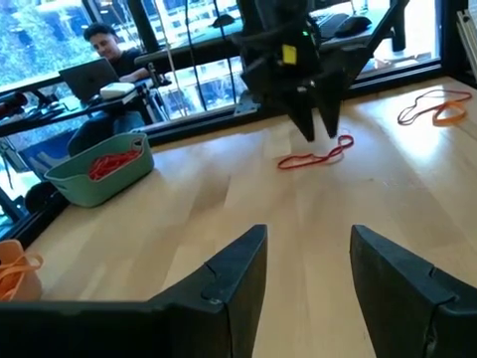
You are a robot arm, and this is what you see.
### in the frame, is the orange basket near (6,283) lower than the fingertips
yes

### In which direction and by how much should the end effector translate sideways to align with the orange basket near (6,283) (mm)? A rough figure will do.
left: 275

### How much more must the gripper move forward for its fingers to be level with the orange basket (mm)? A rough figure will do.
156

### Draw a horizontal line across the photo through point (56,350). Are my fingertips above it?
yes

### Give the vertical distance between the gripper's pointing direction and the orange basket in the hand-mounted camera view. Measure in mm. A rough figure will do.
down: 140

